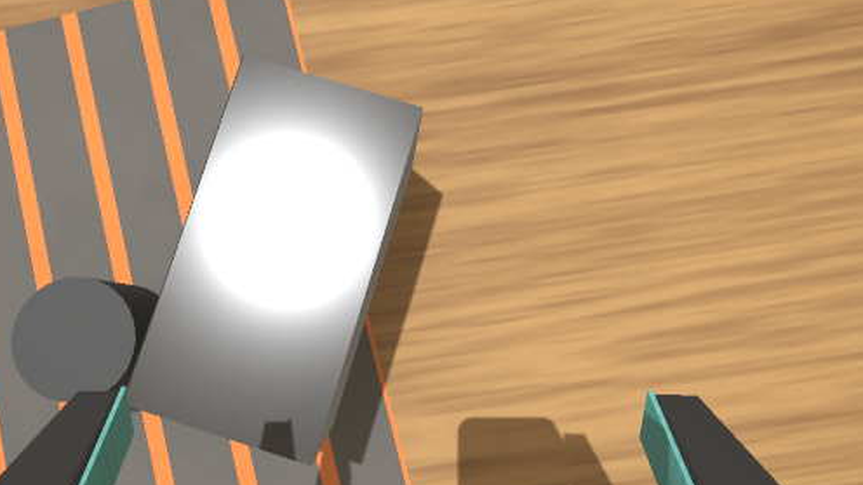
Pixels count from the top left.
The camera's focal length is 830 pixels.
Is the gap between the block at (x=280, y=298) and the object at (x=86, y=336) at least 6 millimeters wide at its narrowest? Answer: Yes
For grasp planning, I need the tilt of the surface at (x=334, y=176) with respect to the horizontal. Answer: ~0°
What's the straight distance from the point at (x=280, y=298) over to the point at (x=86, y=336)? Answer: ~72 millimeters
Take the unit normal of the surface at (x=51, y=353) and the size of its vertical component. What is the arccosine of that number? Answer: ~0°
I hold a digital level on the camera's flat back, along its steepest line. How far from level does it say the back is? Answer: ~7°
